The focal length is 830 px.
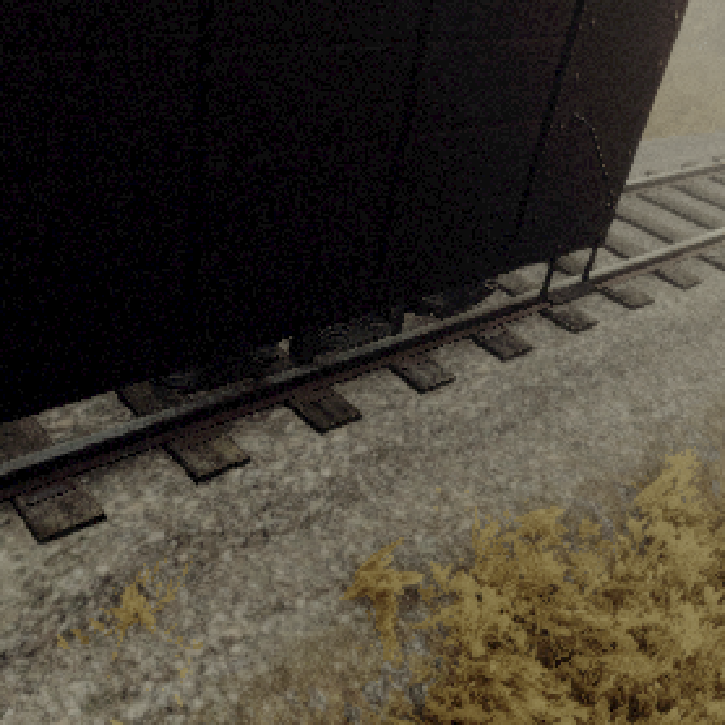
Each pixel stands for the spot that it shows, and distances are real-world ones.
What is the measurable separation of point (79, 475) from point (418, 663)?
2.41m

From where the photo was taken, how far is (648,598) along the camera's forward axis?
5673 mm

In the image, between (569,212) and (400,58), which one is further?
(569,212)

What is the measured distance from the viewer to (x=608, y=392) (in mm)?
7488

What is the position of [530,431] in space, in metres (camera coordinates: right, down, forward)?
(1.36, 0.57, 6.78)

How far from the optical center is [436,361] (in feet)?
23.5

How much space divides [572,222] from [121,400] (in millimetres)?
3636

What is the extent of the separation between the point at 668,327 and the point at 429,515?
4.13 meters

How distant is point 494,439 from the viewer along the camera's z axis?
6611 mm

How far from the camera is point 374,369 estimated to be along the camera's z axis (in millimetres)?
6773

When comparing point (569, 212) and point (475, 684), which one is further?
point (569, 212)

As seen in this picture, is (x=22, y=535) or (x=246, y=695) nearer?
(x=246, y=695)

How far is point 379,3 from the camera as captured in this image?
162 inches

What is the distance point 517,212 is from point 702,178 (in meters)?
8.15

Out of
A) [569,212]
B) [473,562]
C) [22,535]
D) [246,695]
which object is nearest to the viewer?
[246,695]

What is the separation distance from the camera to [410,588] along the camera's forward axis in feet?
17.1

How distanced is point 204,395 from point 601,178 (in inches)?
135

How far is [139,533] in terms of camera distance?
16.4 feet

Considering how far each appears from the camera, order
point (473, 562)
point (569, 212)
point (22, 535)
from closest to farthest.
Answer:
point (22, 535) < point (473, 562) < point (569, 212)

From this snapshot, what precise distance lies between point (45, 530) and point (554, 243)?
162 inches

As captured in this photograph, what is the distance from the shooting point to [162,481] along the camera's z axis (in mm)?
5388

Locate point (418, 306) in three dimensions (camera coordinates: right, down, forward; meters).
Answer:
(0.48, -0.48, 7.19)

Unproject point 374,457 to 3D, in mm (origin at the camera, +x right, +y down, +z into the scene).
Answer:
(81, 692, 6018)
